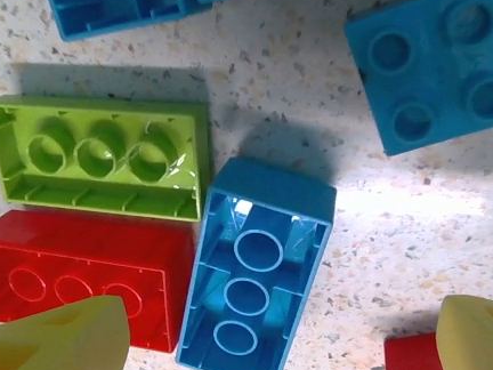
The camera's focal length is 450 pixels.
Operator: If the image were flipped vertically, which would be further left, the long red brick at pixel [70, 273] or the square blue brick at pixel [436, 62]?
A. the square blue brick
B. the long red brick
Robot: B
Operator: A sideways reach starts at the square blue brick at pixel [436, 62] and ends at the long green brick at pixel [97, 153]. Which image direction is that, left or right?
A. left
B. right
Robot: A
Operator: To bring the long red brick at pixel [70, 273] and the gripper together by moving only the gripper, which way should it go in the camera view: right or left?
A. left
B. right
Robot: A
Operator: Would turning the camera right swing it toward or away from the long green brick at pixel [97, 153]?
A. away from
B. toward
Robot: A
